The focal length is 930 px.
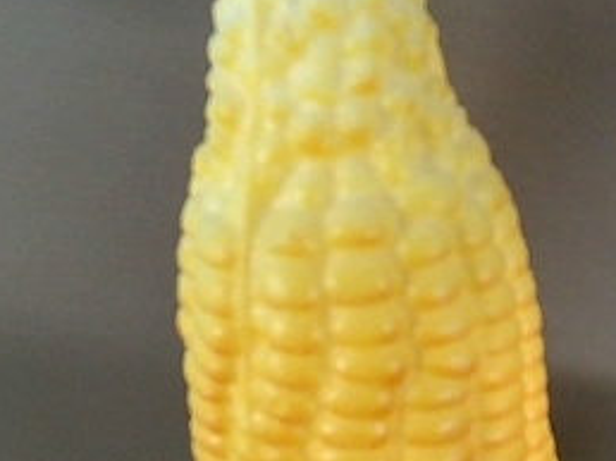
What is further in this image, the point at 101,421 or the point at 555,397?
the point at 101,421

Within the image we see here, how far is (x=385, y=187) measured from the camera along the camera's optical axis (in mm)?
93

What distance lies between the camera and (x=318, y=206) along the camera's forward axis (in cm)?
9.3

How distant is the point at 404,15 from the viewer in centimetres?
9.8

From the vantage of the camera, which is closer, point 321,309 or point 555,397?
point 321,309

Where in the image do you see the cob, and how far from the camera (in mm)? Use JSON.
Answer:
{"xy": [364, 397], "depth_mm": 95}

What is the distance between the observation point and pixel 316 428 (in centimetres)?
9.8

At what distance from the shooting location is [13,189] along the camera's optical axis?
0.529 ft

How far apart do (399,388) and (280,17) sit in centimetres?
4.0

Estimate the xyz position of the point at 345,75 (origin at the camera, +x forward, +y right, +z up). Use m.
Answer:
(0.095, 0.004, 0.016)

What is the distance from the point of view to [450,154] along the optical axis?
0.317ft

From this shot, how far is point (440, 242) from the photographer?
93mm

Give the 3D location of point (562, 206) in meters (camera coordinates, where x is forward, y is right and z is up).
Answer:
(0.137, 0.038, 0.004)

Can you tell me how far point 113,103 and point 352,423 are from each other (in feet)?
0.24

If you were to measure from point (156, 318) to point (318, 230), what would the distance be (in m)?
0.08

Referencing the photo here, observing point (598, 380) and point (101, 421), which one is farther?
point (101, 421)

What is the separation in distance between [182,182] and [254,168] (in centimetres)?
5.8

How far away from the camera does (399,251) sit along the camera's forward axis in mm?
93
